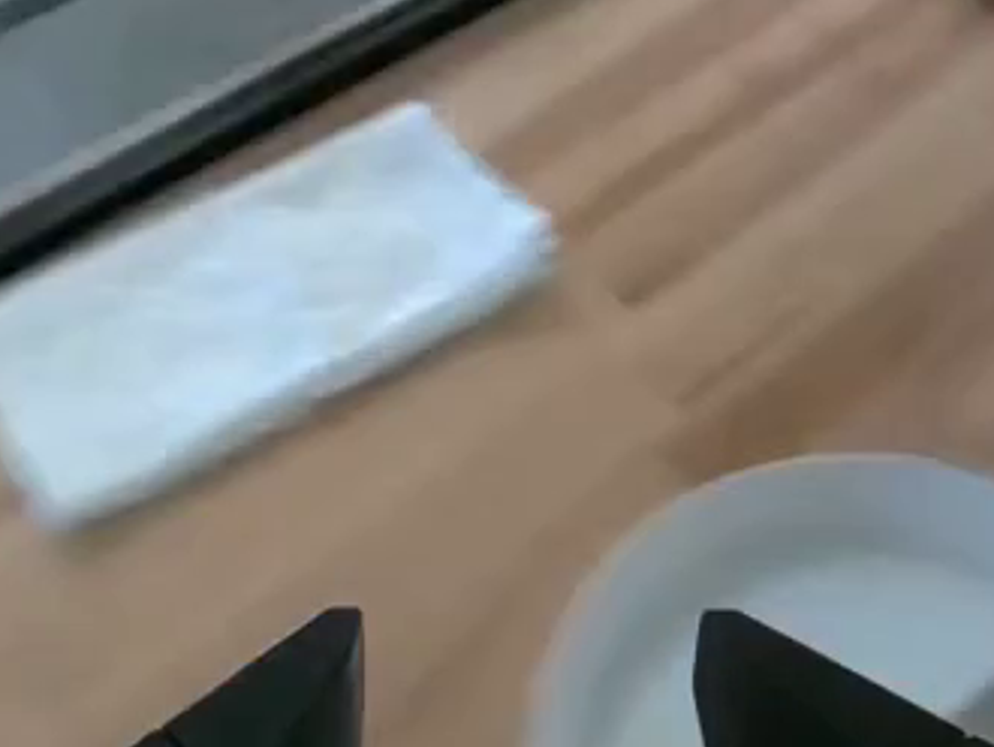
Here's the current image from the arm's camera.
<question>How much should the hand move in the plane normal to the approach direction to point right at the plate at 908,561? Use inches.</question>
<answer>right by 6.4 in, down by 3.9 in</answer>
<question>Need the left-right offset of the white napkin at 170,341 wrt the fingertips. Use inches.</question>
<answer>left by 5.1 in</answer>
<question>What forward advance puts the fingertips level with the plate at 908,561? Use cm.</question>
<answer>24.8 cm</answer>
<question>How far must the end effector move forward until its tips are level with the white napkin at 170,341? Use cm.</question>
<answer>29.8 cm</answer>
